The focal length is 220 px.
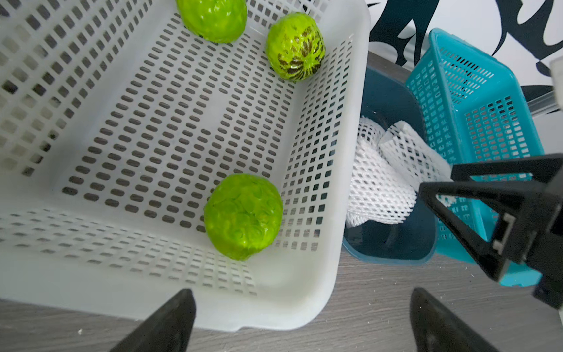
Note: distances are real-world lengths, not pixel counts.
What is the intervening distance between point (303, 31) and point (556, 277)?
0.28m

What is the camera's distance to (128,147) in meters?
0.23

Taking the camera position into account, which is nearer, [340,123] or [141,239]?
[141,239]

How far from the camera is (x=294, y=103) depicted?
12.37 inches

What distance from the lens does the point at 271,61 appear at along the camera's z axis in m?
0.28

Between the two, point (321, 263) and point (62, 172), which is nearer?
point (321, 263)

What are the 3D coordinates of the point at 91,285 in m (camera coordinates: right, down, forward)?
(-0.092, 0.050, 0.115)

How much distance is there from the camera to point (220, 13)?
24.3 centimetres

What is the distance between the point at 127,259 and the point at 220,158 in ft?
0.44

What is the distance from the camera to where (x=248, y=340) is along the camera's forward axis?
8.77 inches

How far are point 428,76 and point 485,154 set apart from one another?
0.24 m

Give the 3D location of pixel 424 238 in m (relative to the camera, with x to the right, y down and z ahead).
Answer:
(0.184, 0.075, 0.272)

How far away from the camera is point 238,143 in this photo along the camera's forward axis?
270 mm

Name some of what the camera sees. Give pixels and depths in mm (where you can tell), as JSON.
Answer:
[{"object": "marked custard apple", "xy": [296, 46], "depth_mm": 258}, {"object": "white basket", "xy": [27, 71]}, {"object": "plain custard apple", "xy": [211, 11], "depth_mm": 239}]

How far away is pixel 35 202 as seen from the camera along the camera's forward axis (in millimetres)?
185

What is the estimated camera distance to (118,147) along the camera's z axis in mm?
227

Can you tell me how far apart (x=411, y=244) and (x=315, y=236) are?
18.0cm

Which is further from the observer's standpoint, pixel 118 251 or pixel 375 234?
pixel 375 234
